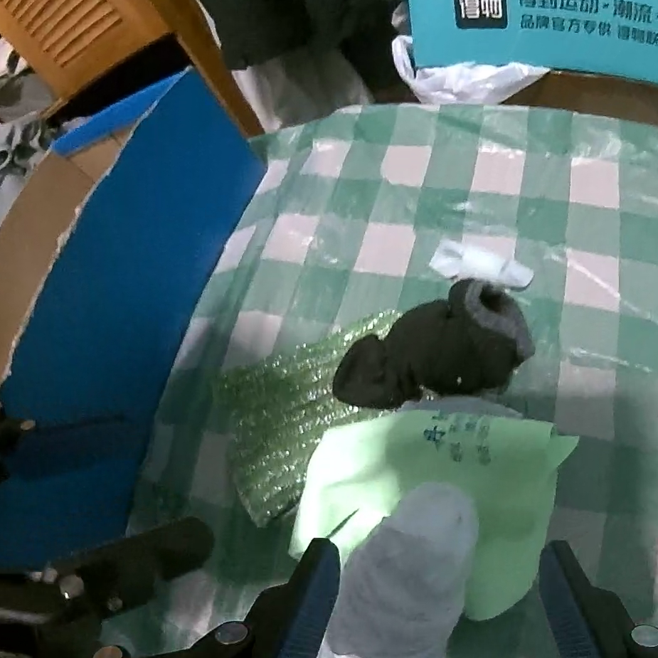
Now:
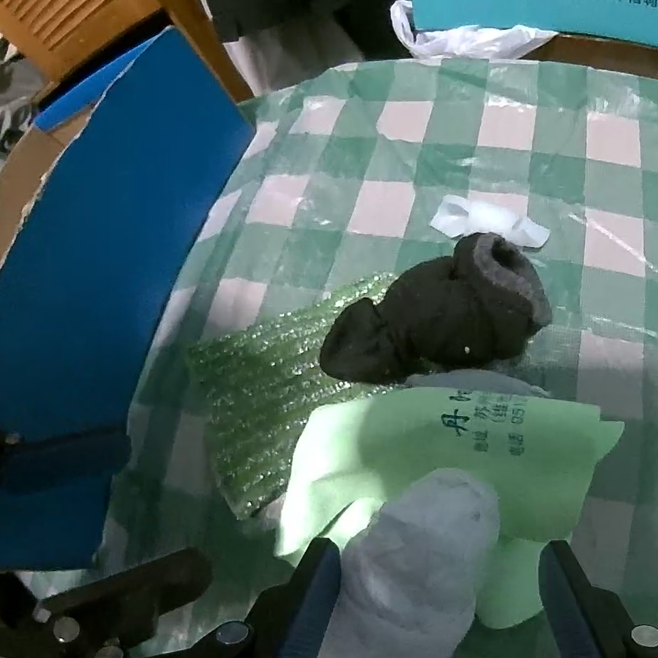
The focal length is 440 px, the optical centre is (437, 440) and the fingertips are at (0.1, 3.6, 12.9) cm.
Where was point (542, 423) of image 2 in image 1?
[505, 438]
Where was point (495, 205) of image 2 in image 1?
[486, 248]
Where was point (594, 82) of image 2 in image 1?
[578, 127]
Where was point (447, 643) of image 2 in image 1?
[442, 634]
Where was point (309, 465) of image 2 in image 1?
[318, 477]
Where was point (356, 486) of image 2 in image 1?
[357, 495]
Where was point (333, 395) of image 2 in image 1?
[344, 418]
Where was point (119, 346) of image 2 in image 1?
[144, 369]
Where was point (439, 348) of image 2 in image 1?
[436, 379]
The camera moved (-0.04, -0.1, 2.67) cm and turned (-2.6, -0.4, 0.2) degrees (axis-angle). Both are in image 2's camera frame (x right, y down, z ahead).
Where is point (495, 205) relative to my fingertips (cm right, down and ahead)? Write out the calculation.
Match in image 1: (486, 248)
Lens distortion: too large to triangulate
Depth: about 17.2 cm
Right of the camera: about 2.6 cm
Down from the camera: about -10.3 cm
From the fingertips = (right, down, depth) - fingertips = (2.6, -10.3, 17.2) - (0.1, 3.6, 12.9) = (2.5, -13.9, 4.3) cm
Would closing now pinch that exact spot? no
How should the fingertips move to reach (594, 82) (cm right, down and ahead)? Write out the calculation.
Match in image 1: (578, 127)
Lens distortion: too large to triangulate
Depth: about 17.5 cm
Right of the camera: about 8.9 cm
Down from the camera: about -20.3 cm
From the fingertips = (right, down, depth) - fingertips = (8.9, -20.3, 17.5) - (0.1, 3.6, 12.9) = (8.8, -23.9, 4.6) cm
Would closing now pinch that exact spot? no
